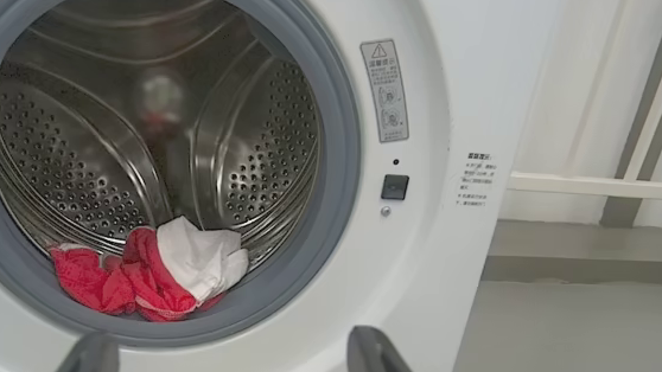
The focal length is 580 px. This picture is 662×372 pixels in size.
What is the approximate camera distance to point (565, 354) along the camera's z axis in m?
1.152

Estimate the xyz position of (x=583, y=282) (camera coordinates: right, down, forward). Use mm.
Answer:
(600, 236, 1459)

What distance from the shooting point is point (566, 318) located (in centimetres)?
128.6

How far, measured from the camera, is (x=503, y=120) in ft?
1.616

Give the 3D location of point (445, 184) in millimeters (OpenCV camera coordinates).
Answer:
(93, 0, 498)

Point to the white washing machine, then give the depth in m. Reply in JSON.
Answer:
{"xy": [511, 70], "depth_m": 0.479}

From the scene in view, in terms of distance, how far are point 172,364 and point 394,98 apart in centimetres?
30.8

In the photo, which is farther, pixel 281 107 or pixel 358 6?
pixel 281 107

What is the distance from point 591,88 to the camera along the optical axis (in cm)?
155.0

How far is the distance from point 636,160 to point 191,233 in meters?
1.415

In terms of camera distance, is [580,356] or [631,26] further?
[631,26]

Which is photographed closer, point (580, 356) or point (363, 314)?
point (363, 314)

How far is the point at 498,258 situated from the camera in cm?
142.2

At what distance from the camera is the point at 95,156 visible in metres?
0.773

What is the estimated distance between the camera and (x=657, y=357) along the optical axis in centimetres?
118.0

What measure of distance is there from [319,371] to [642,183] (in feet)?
4.756

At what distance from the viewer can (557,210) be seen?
170.3 cm

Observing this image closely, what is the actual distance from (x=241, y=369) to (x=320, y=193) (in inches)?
7.36
